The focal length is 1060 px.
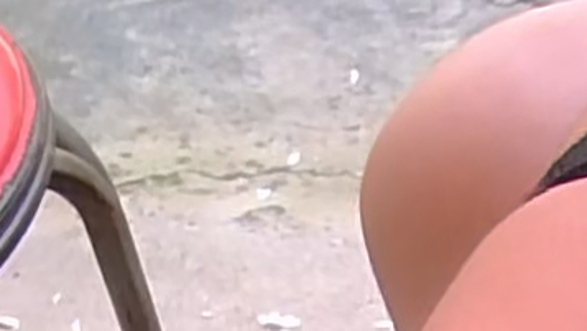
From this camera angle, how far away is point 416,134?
1.144 feet

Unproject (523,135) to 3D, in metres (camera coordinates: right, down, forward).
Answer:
(0.069, -0.009, 0.329)

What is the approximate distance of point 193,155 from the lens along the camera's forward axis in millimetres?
1165

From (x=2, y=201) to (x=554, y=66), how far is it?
211mm

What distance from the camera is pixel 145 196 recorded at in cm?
106.4

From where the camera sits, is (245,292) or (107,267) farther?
(245,292)

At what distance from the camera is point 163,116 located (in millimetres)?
1222

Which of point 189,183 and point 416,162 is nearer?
point 416,162

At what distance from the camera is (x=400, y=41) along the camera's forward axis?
130.9 cm

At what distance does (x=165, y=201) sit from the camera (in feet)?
3.47

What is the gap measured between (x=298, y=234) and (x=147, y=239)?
0.474 ft

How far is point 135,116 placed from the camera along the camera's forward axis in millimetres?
1229

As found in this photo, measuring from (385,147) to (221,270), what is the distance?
2.032 feet

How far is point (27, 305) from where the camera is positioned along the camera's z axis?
0.94 meters

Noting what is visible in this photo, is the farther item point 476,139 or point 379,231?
point 379,231

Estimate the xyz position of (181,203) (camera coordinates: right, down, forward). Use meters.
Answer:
(-0.112, 0.038, 1.059)

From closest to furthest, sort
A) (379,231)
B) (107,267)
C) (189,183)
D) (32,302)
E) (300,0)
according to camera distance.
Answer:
(379,231) → (107,267) → (32,302) → (189,183) → (300,0)

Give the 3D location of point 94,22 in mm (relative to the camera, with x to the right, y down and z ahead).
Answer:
(-265, -192, 1400)

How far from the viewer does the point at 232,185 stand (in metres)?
1.10

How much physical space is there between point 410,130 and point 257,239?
0.66m

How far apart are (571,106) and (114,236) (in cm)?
27.0

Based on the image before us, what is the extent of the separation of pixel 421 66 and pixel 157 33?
0.33 m

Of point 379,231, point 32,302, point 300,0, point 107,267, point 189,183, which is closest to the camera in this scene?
point 379,231
